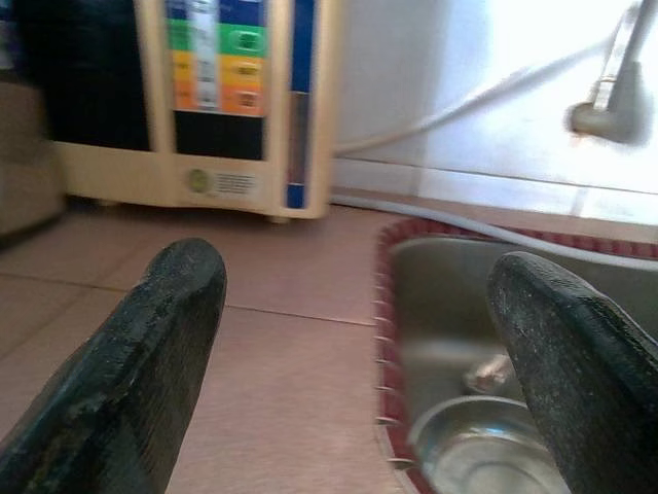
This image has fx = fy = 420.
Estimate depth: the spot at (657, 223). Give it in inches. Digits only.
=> 19
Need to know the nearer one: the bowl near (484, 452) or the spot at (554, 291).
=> spot at (554, 291)
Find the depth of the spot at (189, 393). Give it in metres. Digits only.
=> 0.08
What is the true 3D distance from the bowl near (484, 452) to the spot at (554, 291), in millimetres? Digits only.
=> 350
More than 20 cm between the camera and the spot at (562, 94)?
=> Yes.
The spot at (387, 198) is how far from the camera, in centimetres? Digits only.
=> 48
